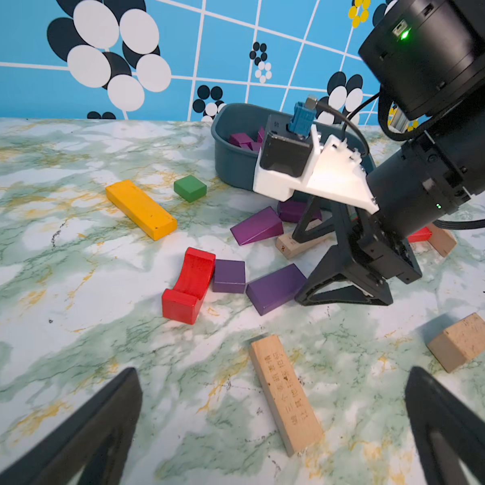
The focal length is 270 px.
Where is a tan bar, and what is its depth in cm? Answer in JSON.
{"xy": [285, 394], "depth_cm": 20.3}
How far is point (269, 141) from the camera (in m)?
0.175
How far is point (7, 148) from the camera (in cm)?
34.7
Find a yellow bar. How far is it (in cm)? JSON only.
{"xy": [141, 208], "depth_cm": 30.6}
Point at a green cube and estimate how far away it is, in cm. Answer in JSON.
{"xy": [189, 188], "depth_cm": 35.3}
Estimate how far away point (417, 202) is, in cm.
19.1
